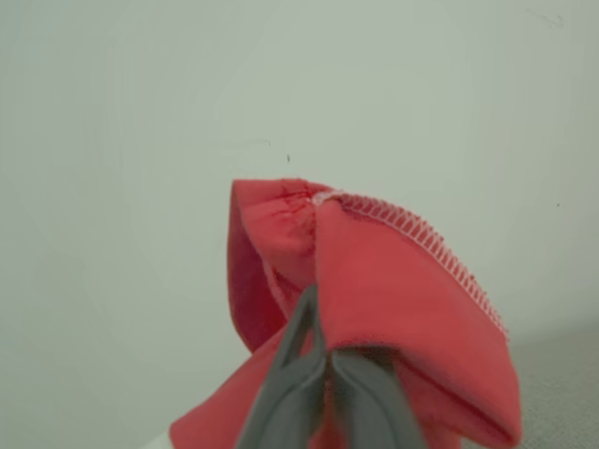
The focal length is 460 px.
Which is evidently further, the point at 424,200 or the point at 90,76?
the point at 424,200

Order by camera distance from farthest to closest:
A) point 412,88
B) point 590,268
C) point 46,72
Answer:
1. point 590,268
2. point 412,88
3. point 46,72

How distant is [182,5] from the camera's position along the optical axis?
0.503 meters

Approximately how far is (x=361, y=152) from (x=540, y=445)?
0.434 m

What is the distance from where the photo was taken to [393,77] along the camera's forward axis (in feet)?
2.061

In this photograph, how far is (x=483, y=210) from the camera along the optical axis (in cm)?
76.7

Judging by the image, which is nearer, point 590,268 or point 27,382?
point 27,382

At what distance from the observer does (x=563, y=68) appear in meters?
0.747

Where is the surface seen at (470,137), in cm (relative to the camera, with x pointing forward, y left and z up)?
(71.0, -26.7, 13.4)

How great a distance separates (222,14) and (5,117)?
0.798ft

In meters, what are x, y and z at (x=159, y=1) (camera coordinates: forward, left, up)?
(0.493, 0.139, 0.224)

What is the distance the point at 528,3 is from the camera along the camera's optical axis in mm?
680

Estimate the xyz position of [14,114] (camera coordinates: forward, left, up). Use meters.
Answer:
(0.467, 0.276, 0.107)

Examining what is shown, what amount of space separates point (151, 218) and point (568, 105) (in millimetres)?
705

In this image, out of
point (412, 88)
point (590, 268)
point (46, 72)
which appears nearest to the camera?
point (46, 72)

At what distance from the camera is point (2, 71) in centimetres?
45.4

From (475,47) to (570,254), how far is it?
0.501 meters

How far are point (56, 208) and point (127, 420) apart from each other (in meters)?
0.296

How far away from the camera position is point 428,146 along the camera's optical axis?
68.3 cm

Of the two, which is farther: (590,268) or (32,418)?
(590,268)

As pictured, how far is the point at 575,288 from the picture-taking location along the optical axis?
0.949 meters

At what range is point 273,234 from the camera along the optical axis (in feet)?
0.473

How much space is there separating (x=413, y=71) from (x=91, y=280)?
0.493 meters
